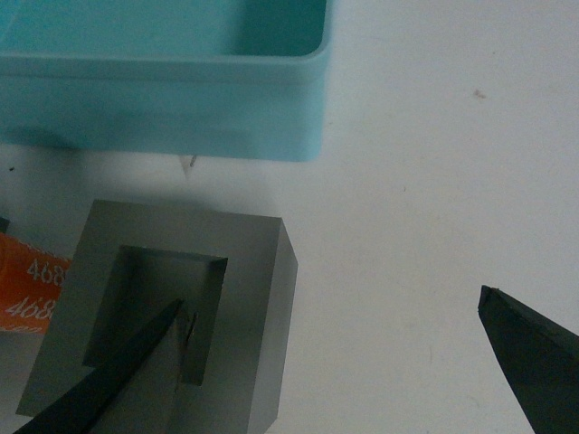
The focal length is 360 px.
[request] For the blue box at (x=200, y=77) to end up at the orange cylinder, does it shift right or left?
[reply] Left
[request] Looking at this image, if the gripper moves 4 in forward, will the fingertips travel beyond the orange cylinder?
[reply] Yes
